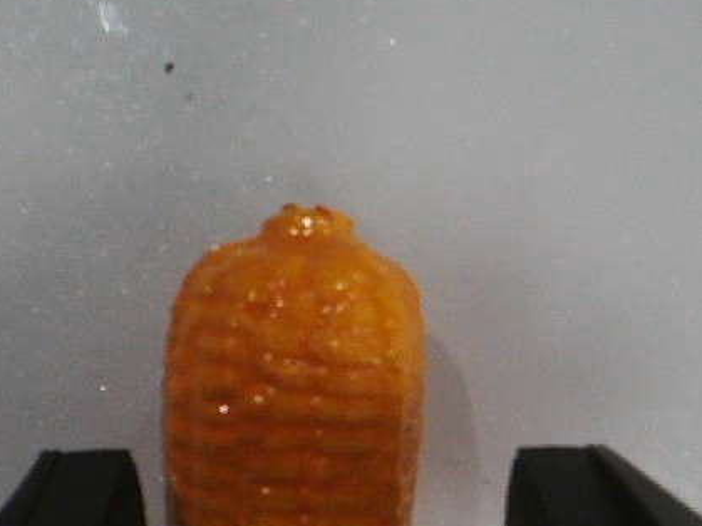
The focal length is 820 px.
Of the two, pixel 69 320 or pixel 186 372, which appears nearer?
pixel 186 372

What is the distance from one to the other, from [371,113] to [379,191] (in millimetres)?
16

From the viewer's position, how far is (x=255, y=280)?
0.12 meters

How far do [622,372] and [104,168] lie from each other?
0.11 metres

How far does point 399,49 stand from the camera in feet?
0.55

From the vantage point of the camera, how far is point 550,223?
164mm

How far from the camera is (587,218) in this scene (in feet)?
0.54

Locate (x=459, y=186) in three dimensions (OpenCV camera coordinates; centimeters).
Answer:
(2.1, -1.5, 16.5)

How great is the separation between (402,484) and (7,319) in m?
0.09

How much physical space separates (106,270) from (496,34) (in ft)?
0.30

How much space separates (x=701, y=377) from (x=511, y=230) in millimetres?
45

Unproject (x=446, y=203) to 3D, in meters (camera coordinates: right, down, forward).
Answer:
(0.019, -0.012, 0.164)

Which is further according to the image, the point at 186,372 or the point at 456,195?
the point at 456,195

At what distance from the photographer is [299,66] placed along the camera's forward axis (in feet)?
0.55

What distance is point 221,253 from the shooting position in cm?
13.0

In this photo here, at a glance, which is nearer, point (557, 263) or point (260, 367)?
point (260, 367)

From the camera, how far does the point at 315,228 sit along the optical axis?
0.429 ft

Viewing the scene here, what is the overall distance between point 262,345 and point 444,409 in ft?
0.18

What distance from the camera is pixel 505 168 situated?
16.5cm

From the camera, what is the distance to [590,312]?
0.16 m

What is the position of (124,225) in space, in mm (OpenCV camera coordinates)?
(-45, -8, 163)
